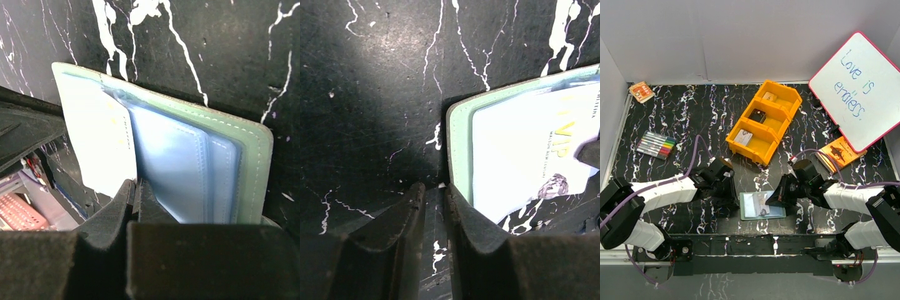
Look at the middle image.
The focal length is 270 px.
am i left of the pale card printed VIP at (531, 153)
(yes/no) yes
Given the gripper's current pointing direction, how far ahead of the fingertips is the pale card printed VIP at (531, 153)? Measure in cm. Looks like 2.3 centimeters.
